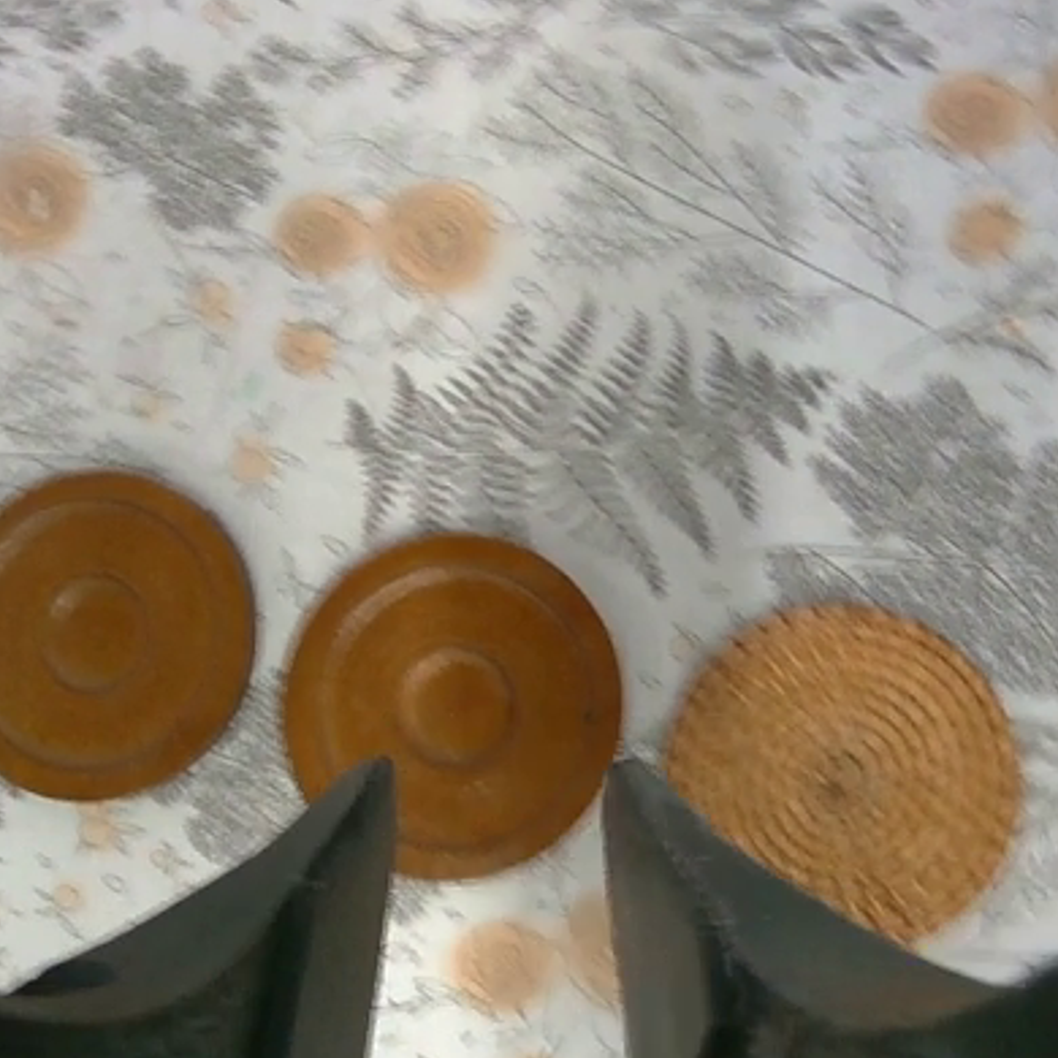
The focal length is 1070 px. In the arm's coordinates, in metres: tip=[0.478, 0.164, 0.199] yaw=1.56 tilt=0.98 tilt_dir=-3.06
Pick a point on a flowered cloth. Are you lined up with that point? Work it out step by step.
Flowered cloth: at (937, 302)
Going straight down, the gripper lands at: (580, 770)
Error right in the image ≈ 0.112 m
Error up in the image ≈ 0.146 m
Image right, in the arm's axes = (cos(yaw), sin(yaw)) = (cos(1.56), sin(1.56)) = (0.011, 1.000)
Image up, in the arm's axes = (-sin(yaw), cos(yaw)) = (-1.000, 0.011)
Move = error right × image right + error up × image up = 0.112 × (0.011, 1.000) + 0.146 × (-1.000, 0.011) = (-0.145, 0.114) m
New position = tip + move = (0.478, 0.164) + (-0.145, 0.114) = (0.333, 0.278) m
Distance to move = √((-0.145)² + 0.114²) = 0.184 m
Lined up (within 0.02 m)? 0.184 ≥ 0.02, so no
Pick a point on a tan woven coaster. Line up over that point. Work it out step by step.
Tan woven coaster: at (839, 741)
Going straight down, the gripper lands at: (580, 770)
Error right in the image ≈ 0.078 m
Error up in the image ≈ 0.008 m
Image right, in the arm's axes = (cos(yaw), sin(yaw)) = (cos(1.56), sin(1.56)) = (0.011, 1.000)
Image up, in the arm's axes = (-sin(yaw), cos(yaw)) = (-1.000, 0.011)
Move = error right × image right + error up × image up = 0.078 × (0.011, 1.000) + 0.008 × (-1.000, 0.011) = (-0.007, 0.078) m
New position = tip + move = (0.478, 0.164) + (-0.007, 0.078) = (0.471, 0.242) m
Distance to move = √((-0.007)² + 0.078²) = 0.078 m
Lined up to begin with (within 0.02 m)? 0.078 ≥ 0.02, so no
